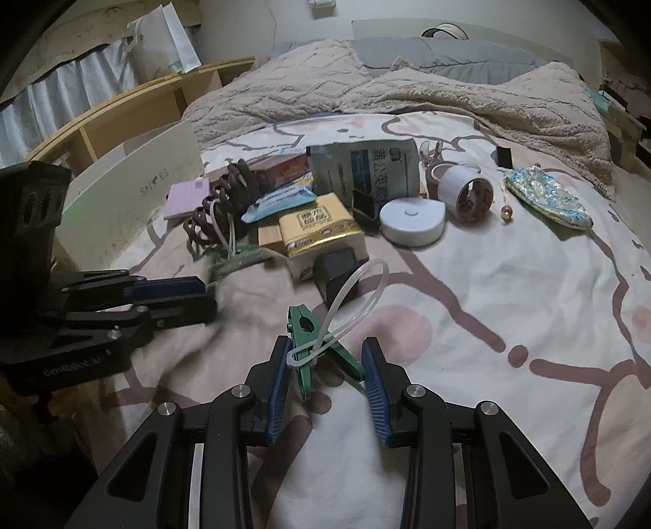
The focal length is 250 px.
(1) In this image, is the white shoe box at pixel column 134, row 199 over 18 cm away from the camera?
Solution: yes
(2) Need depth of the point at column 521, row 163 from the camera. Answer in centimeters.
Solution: 25.4 cm
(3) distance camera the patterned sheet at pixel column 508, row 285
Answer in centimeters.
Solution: 13.4 cm
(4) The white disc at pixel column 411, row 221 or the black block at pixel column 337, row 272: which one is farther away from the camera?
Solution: the white disc
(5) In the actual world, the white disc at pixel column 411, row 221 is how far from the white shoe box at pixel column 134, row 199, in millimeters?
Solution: 366 mm
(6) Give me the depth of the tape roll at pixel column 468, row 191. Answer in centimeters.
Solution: 16.7 cm
